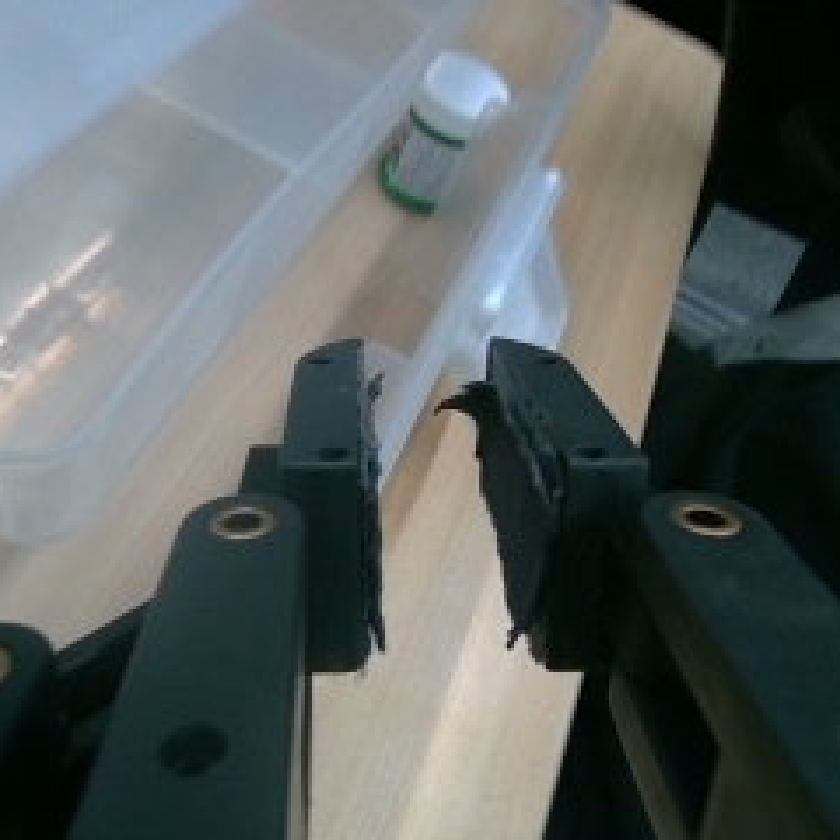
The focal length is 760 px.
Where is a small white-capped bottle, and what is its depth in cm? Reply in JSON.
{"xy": [460, 89], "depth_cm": 30.4}
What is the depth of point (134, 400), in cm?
25.0
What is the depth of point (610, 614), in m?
0.08
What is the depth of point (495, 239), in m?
0.20
